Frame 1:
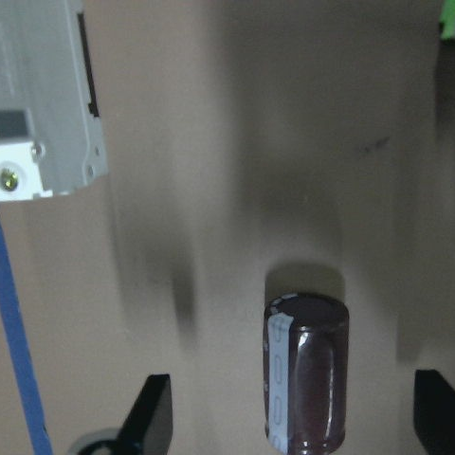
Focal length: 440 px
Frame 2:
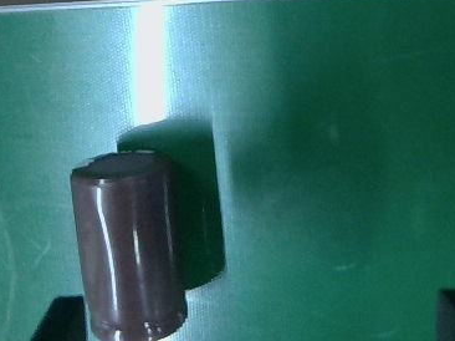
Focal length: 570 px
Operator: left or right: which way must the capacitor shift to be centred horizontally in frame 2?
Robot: Right
